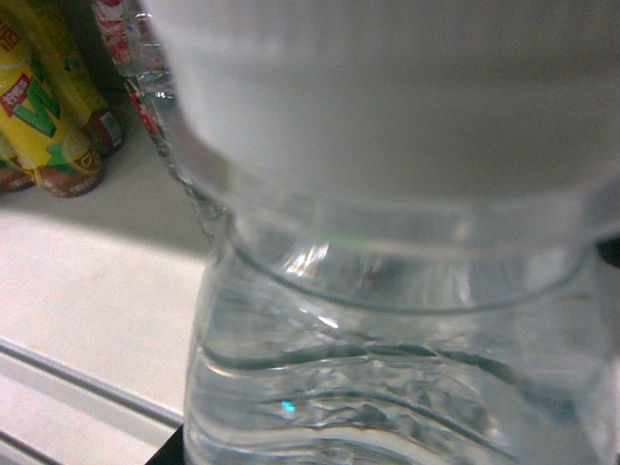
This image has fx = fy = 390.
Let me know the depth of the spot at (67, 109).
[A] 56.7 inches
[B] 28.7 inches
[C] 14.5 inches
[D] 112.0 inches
C
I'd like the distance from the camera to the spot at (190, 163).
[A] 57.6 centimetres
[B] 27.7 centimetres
B
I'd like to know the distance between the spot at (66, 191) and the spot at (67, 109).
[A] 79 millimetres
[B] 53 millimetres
A
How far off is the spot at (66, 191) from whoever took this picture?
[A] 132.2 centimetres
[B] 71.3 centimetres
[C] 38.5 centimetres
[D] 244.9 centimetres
C
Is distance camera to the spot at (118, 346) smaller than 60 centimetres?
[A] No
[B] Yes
B
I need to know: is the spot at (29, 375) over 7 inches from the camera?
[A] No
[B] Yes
B
